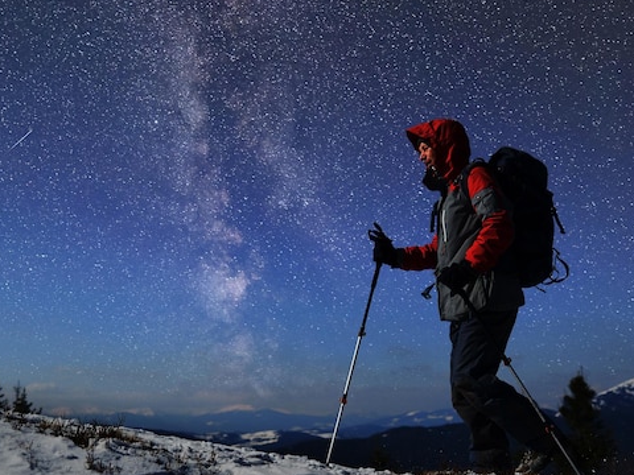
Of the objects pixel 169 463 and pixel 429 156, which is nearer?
pixel 169 463

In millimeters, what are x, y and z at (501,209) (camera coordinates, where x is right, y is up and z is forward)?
(1797, 280, 4737)

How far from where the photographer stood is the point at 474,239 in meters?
5.09

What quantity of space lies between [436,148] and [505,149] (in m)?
0.79

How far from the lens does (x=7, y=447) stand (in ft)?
12.1

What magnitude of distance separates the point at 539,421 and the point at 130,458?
3643mm

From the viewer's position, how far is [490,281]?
489 centimetres

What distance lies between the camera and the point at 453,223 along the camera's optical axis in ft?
17.6

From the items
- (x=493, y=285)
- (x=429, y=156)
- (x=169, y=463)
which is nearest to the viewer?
(x=169, y=463)

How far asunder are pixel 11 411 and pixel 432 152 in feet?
18.9

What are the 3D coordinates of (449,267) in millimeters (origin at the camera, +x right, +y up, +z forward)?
(1284, -283, 4704)

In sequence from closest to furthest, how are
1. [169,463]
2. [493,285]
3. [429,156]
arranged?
[169,463], [493,285], [429,156]

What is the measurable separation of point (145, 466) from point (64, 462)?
0.58 meters

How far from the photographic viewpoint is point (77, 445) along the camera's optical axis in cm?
412

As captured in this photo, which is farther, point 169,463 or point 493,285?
point 493,285

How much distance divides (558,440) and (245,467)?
2832 millimetres

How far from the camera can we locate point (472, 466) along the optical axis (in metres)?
4.98

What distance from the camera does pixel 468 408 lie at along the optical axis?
16.0 ft

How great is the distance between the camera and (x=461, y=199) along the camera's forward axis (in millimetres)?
5290

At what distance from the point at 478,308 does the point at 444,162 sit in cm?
178

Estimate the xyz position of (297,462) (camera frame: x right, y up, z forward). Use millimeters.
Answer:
(-201, -2396, 5233)

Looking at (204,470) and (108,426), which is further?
(108,426)

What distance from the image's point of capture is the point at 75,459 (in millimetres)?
3728
